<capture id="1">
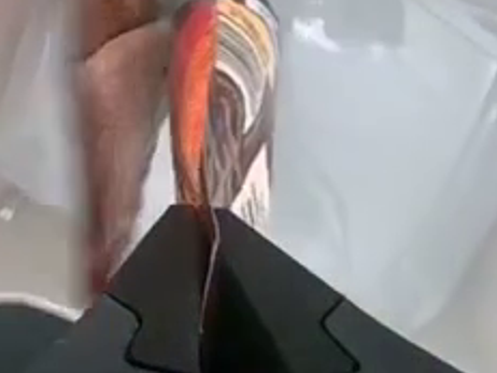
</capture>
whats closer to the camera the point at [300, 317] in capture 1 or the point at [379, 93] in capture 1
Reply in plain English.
Out of the point at [300, 317] in capture 1 and the point at [379, 93] in capture 1, closest to the camera is the point at [300, 317] in capture 1.
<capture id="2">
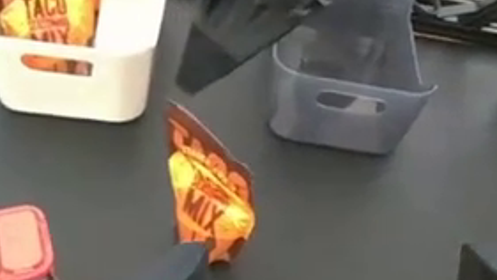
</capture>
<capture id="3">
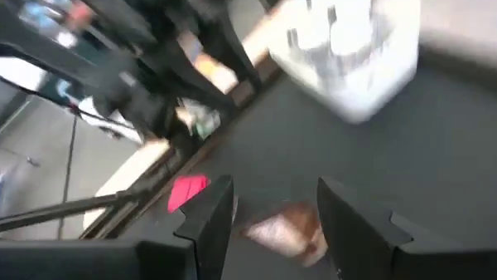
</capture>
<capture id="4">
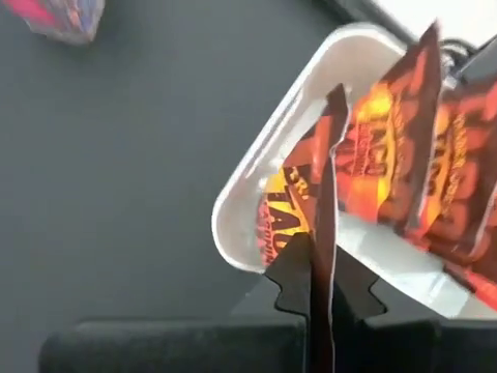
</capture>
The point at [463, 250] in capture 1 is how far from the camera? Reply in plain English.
The camera sees the point at [463, 250] in capture 1 at a depth of 265 millimetres.
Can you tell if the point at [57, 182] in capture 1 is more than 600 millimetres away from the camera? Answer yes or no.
No
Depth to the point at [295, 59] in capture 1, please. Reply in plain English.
The scene depth at the point at [295, 59] in capture 1 is 239 millimetres.
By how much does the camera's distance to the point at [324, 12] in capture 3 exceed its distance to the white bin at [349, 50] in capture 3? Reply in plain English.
Seen from the camera, the point at [324, 12] in capture 3 lies further off than the white bin at [349, 50] in capture 3 by about 50 millimetres.
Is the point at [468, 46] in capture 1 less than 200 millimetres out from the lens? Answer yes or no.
No
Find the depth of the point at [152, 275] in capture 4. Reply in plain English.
The camera sees the point at [152, 275] in capture 4 at a depth of 243 millimetres.
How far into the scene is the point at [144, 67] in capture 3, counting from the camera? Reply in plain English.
The point at [144, 67] in capture 3 lies at roughly 198 millimetres from the camera.
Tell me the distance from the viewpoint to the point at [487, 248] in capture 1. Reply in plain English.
The estimated depth of the point at [487, 248] in capture 1 from the camera is 261 millimetres.
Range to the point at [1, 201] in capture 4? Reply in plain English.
The range from the camera to the point at [1, 201] in capture 4 is 248 millimetres.
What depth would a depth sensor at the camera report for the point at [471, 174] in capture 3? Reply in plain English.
The distance between the camera and the point at [471, 174] in capture 3 comes out to 270 millimetres.
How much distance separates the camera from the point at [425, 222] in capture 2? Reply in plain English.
In camera coordinates, the point at [425, 222] in capture 2 has a depth of 473 millimetres.
